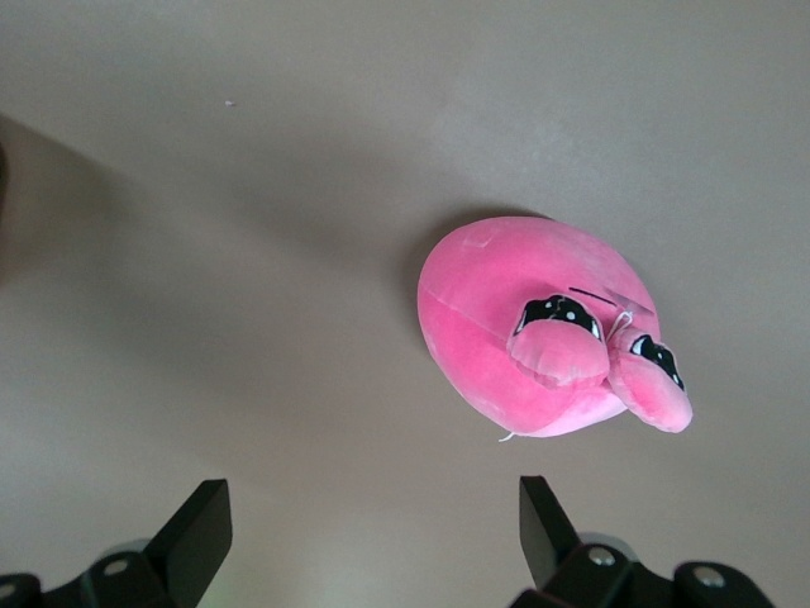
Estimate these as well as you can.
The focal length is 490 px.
**Question:** The toy located at column 538, row 319: how wide? Answer in a sentence.
**Answer:** The toy located at column 538, row 319 measures 6.3 in across.

